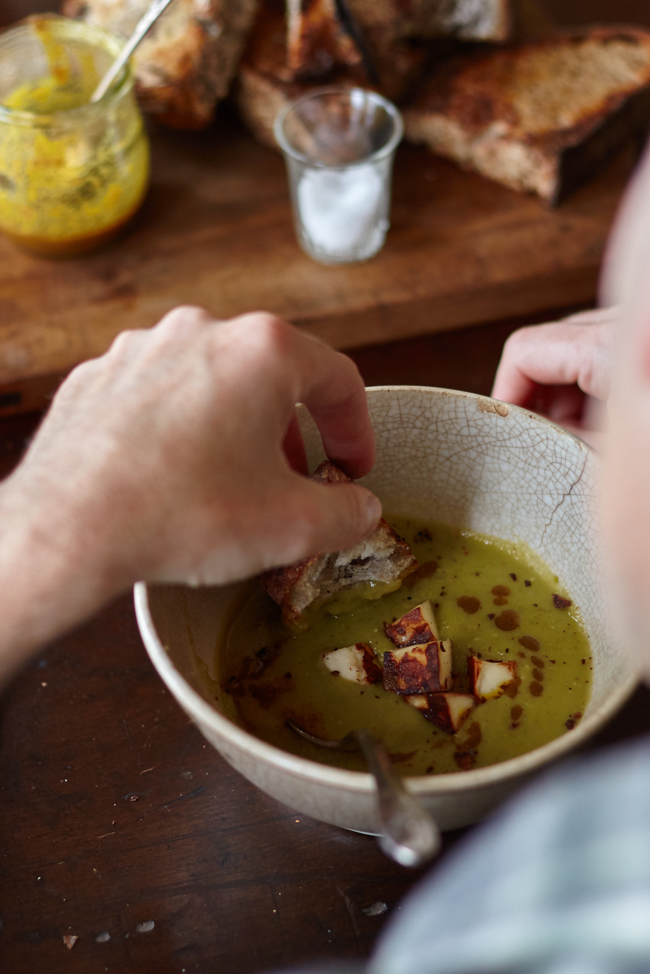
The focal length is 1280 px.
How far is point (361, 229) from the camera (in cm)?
61.7
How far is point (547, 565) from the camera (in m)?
0.47
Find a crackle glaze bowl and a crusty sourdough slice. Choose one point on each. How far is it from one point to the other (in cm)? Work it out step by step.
Crackle glaze bowl: at (455, 491), depth ≈ 49.0 cm
Crusty sourdough slice: at (338, 565), depth ≈ 46.0 cm
Difference in the image plane ≈ 5.2 cm
Depth difference = 49.0 − 46.0 = 3.0 cm
Total distance = √(difference in the image plane² + depth difference²) = √(5.2² + 3.0²) = 6.0 cm
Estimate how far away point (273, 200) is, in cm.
66.5
